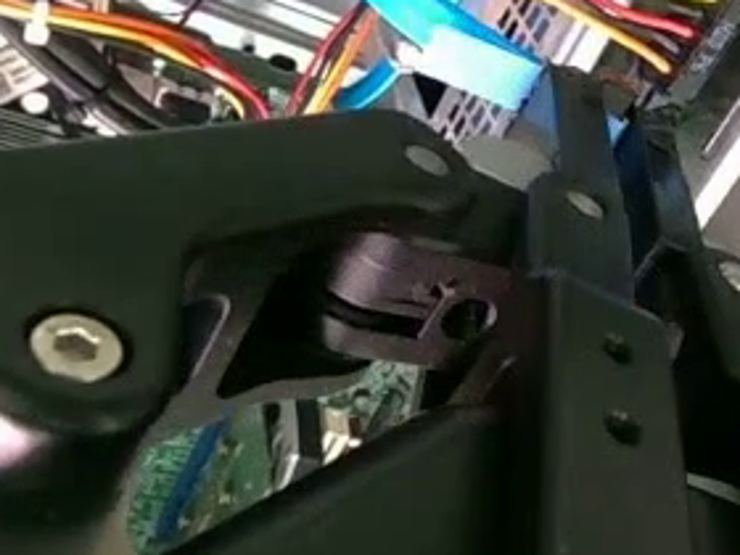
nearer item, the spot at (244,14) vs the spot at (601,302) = The spot at (601,302)
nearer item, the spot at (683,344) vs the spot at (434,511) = The spot at (434,511)
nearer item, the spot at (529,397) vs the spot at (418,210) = The spot at (529,397)
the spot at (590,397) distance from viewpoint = 8.4 cm
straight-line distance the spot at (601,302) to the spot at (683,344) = 2.5 cm
